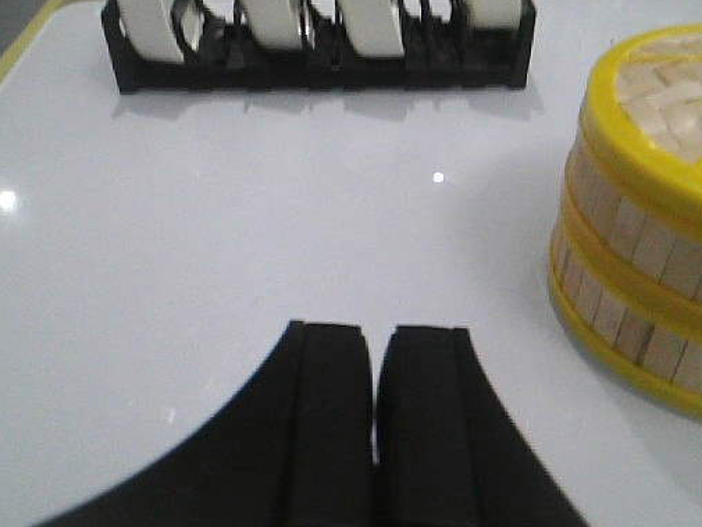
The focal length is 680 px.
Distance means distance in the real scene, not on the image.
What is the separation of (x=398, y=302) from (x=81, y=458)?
0.211m

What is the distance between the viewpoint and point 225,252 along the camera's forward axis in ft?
1.666

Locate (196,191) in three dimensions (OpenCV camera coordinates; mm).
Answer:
(-127, -60, 564)

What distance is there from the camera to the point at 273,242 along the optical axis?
51.6 centimetres

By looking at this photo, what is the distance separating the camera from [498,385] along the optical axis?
41.5cm

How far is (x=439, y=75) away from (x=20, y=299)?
421 mm

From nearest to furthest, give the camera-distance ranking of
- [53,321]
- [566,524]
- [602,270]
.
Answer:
[566,524], [602,270], [53,321]

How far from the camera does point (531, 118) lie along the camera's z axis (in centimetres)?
63.6

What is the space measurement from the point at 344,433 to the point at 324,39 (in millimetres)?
657

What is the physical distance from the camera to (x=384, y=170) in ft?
1.908

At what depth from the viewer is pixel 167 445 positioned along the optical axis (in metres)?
0.393

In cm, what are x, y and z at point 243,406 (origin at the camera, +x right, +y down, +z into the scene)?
(-1.4, 1.9, 9.1)

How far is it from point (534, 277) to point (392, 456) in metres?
0.416

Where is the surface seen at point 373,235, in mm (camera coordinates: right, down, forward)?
(17, -21, 519)

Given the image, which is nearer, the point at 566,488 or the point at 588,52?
the point at 566,488

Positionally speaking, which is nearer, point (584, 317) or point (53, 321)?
point (584, 317)

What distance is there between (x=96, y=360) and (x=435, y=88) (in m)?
0.415

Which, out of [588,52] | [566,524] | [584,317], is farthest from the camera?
[588,52]

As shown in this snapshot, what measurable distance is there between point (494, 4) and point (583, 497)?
0.449m

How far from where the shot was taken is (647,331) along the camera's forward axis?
0.383m

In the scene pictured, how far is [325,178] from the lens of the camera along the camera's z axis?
57.3cm

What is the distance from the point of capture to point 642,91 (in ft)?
1.242

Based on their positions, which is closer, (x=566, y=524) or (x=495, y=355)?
(x=566, y=524)
